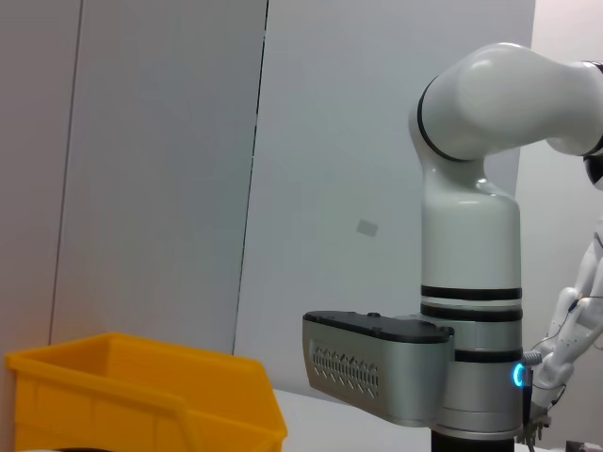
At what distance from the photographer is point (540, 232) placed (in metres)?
2.430

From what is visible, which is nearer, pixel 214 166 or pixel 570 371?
pixel 214 166

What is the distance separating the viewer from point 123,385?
18.01 inches

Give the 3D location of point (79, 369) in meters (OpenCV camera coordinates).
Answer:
(-0.214, 0.140, 0.575)

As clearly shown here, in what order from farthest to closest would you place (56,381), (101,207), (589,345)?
(589,345)
(101,207)
(56,381)

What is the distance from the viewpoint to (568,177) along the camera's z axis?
240.7 cm

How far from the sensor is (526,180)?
2.463 metres

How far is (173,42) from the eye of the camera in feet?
2.273

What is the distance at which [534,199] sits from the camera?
2446mm

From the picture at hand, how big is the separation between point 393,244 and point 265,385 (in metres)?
0.371

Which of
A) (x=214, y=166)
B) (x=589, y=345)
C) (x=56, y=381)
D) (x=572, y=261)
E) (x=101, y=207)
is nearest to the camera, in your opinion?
(x=56, y=381)

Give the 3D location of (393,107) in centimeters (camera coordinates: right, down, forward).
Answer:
(14.6, -18.0, 85.6)

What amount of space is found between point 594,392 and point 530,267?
0.541 meters

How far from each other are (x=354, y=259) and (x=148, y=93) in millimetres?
392

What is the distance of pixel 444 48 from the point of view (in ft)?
2.733

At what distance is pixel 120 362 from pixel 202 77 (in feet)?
1.241

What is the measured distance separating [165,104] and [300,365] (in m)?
0.446

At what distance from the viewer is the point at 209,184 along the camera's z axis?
2.646 feet

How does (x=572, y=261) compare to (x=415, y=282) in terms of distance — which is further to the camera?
(x=572, y=261)

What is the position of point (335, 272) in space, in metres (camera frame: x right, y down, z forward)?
(0.062, 0.068, 0.883)

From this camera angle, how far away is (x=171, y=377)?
0.589 meters

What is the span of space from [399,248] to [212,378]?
1.265 ft

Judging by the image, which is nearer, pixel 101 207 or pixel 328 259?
pixel 101 207
